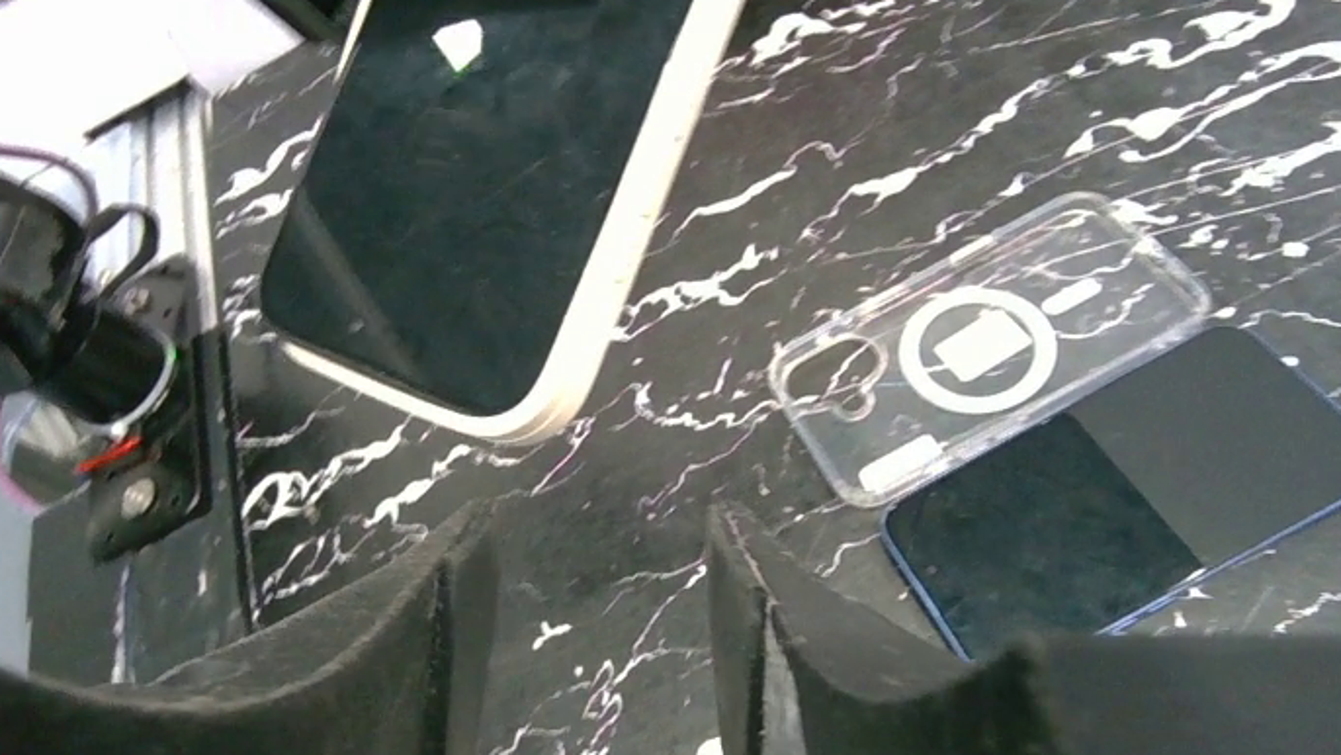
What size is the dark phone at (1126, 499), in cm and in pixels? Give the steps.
Physical size ≈ 15.0 cm
Opposite edges: (927, 611), (1320, 392)
Size in pixels = √((1320 - 927)² + (611 - 392)²) = 450 px
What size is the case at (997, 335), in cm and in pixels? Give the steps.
Physical size ≈ 15.5 cm
Opposite edges: (806, 441), (1160, 247)
Size in pixels = √((1160 - 806)² + (441 - 247)²) = 404 px
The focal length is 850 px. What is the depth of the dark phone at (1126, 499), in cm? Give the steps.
Depth = focal length × physical size / size in pixels = 850 × 15.0 / 450 = 28.3 cm
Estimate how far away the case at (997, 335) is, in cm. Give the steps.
Depth = focal length × physical size / size in pixels = 850 × 15.5 / 404 = 32.6 cm
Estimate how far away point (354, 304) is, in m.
0.156
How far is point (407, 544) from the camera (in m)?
0.373
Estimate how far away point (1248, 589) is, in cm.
26.1
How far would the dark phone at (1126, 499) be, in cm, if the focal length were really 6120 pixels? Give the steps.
Depth = focal length × physical size / size in pixels = 6120 × 15.0 / 450 = 204.0 cm
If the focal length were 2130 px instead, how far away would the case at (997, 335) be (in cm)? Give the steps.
Depth = focal length × physical size / size in pixels = 2130 × 15.5 / 404 = 81.7 cm
